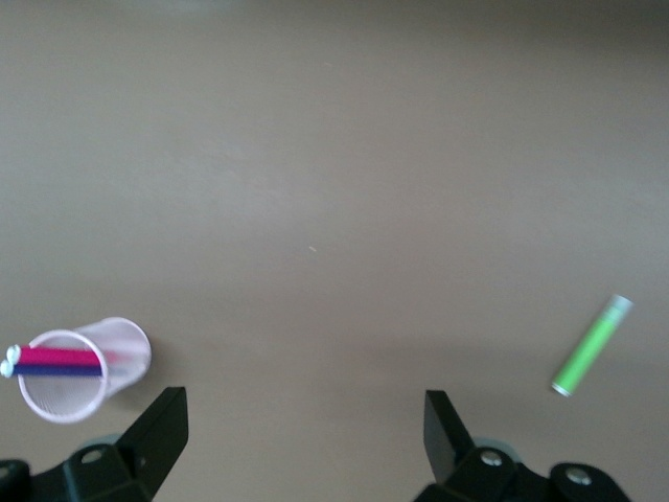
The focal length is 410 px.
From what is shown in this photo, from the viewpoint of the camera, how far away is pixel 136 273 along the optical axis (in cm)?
49.2

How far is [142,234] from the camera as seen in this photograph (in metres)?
0.491

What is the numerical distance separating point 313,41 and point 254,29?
73 mm

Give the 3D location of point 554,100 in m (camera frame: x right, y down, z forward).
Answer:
(0.256, -0.178, 0.471)

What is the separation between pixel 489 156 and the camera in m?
0.475

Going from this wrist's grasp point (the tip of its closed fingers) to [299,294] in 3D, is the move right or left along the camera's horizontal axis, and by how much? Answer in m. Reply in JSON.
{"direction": "left", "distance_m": 0.034}

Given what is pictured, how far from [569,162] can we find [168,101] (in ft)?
1.588

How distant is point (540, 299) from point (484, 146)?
0.628 ft

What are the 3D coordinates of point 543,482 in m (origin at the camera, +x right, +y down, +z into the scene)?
(0.052, 0.058, 0.102)

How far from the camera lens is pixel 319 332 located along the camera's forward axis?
0.483m

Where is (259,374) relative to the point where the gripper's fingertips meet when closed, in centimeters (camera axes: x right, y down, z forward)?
(-8.2, 8.7, 32.2)

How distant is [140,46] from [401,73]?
32.1 cm

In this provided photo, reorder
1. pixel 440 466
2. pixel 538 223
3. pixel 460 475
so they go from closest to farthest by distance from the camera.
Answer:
pixel 460 475
pixel 440 466
pixel 538 223

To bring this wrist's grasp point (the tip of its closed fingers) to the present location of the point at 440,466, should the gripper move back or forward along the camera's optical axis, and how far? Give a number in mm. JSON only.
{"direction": "back", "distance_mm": 37}

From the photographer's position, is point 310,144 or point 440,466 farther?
point 310,144

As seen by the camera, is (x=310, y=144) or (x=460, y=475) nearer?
(x=460, y=475)

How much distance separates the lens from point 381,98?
1.573ft

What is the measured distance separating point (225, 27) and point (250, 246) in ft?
0.877

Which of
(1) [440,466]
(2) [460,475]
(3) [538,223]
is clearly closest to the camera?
(2) [460,475]

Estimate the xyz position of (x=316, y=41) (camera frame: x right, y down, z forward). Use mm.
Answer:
(-25, -254, 483)

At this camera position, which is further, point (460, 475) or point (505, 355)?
point (505, 355)

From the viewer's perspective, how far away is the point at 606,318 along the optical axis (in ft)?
1.517

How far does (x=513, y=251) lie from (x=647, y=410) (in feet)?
0.793

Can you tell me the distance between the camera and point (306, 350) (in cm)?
48.4

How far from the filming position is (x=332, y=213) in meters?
0.482

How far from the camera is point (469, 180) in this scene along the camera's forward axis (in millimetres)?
475

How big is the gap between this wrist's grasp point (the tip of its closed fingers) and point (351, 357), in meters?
0.326
